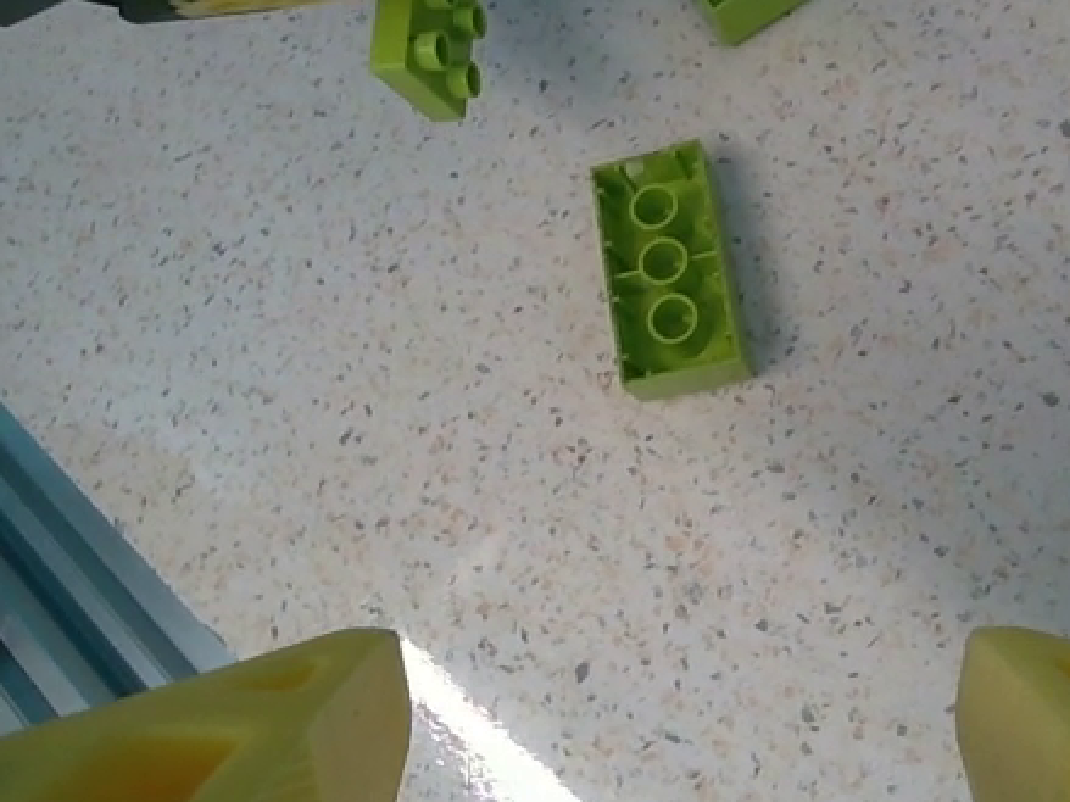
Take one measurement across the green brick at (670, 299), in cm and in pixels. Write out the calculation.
Actual size ≈ 6.7 cm
Opposite edges: (642, 156), (689, 391)
Apparent size = √((689 − 642)² + (391 − 156)²) = 240 px
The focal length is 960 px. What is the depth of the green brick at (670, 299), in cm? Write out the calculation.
Depth = focal length × actual size ÷ apparent size = 960 × 6.7 ÷ 240 = 26.8 cm
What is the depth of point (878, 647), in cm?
22.9
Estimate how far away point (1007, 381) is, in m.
0.240
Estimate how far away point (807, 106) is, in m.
0.277
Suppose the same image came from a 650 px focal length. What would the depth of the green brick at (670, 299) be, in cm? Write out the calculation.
Depth = focal length × actual size ÷ apparent size = 650 × 6.7 ÷ 240 = 18.1 cm
